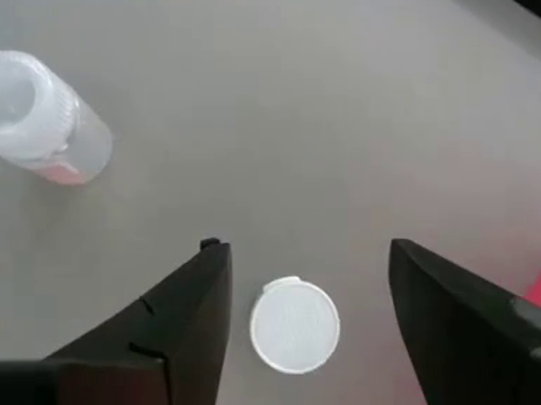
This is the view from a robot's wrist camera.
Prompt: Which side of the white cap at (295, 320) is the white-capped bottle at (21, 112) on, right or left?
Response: left

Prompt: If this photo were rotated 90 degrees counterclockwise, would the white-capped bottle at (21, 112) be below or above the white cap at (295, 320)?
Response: below

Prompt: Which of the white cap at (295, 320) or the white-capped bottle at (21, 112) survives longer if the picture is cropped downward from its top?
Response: the white cap

